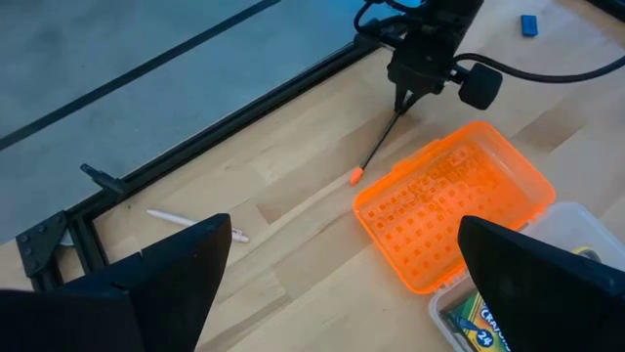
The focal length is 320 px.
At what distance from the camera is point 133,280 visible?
0.064 m

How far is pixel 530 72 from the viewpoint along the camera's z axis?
483mm

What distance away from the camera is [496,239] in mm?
87

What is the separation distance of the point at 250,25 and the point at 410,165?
64.65 inches

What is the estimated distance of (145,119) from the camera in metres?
1.491

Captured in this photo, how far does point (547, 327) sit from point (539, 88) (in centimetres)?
52.0

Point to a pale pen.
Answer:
(186, 222)

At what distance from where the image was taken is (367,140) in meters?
0.449

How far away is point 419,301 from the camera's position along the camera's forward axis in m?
0.358

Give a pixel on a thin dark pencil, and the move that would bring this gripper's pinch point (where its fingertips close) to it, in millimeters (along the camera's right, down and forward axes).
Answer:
[378, 144], offset (78, -68, 332)

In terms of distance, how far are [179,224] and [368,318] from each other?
261 millimetres

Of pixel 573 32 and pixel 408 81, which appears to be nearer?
pixel 408 81

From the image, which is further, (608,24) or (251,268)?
(608,24)

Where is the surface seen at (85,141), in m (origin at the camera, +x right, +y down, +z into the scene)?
(-1.072, -0.176, 1.458)

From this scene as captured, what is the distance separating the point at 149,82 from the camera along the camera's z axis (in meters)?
1.589

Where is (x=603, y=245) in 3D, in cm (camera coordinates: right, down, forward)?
(32.6, 7.6, 35.4)

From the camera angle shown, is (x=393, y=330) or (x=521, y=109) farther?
(x=521, y=109)

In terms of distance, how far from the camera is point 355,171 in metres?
0.426

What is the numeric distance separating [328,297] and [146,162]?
306 millimetres
